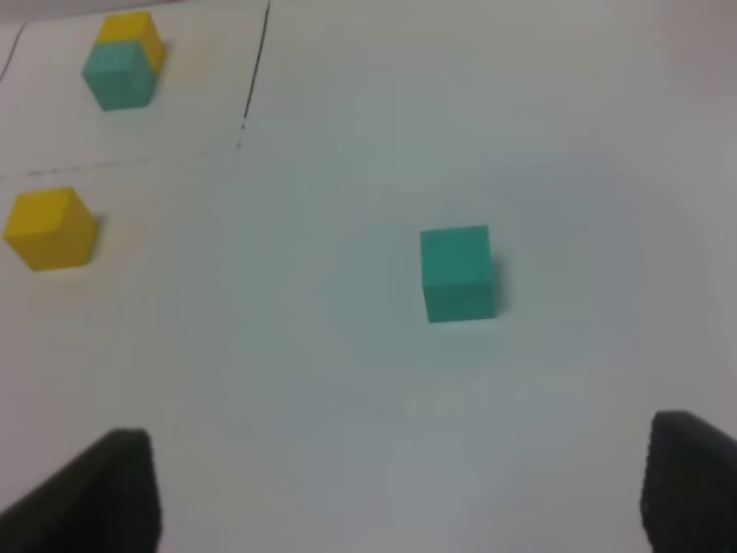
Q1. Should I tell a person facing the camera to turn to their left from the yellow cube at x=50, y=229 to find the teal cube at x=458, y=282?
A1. Yes

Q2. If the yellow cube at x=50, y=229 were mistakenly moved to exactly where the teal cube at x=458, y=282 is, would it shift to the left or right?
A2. Right

